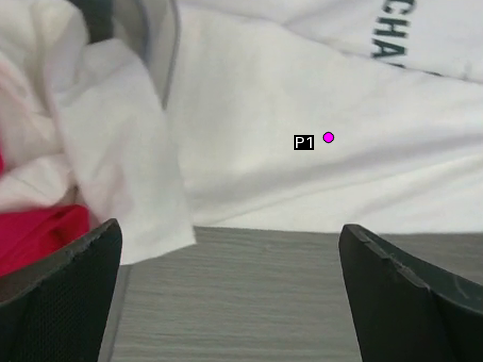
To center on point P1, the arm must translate right.
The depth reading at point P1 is thirty-three centimetres.
